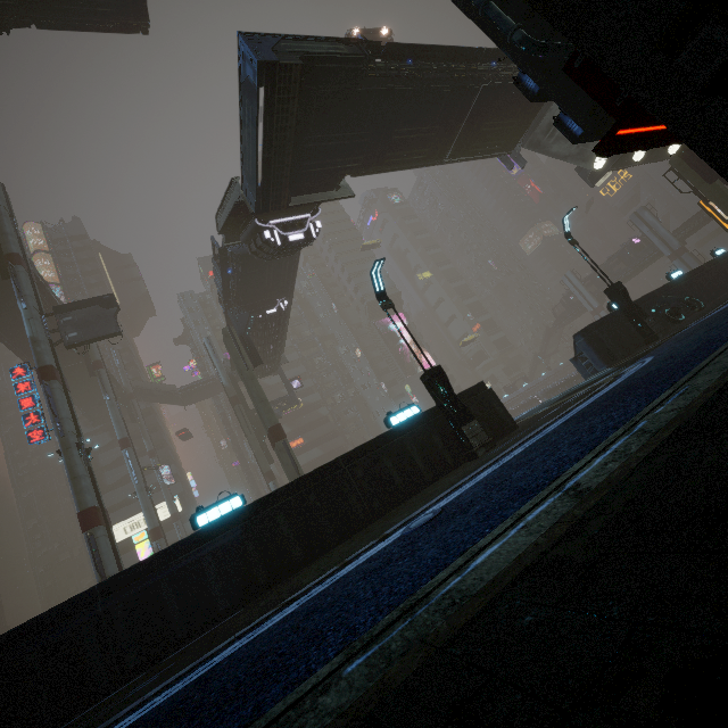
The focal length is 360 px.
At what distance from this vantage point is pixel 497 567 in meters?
2.58

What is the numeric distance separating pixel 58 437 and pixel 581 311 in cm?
7527

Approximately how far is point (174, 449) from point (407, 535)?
243ft

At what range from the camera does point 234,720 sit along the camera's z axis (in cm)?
254

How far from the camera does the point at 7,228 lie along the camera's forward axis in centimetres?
2480

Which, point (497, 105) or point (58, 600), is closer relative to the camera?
point (497, 105)

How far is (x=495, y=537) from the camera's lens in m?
3.12

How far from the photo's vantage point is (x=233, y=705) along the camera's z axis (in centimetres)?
283

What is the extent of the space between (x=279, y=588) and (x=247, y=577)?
0.99m

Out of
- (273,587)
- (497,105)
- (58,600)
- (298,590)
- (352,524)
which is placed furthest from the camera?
(58,600)

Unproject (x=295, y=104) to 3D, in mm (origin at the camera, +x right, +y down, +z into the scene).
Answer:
(-2470, -9327, 13062)

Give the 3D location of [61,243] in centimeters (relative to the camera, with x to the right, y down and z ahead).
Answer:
(-5673, -2254, 6838)

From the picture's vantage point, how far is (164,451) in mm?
57250

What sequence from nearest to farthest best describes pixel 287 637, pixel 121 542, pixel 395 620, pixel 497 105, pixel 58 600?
pixel 395 620, pixel 287 637, pixel 497 105, pixel 121 542, pixel 58 600

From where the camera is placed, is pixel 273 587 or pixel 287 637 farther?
pixel 273 587

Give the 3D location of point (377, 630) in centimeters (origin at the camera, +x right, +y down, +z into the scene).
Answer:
(9, 193, 264)

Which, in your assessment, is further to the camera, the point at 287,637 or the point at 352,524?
the point at 352,524

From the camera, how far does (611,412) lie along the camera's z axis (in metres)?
5.60

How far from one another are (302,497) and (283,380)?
34.7 metres

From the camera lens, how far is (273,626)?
4.70 m

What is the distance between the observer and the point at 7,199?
87.9 ft

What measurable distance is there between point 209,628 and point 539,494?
26.0 ft

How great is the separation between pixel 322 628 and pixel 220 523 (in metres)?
6.44
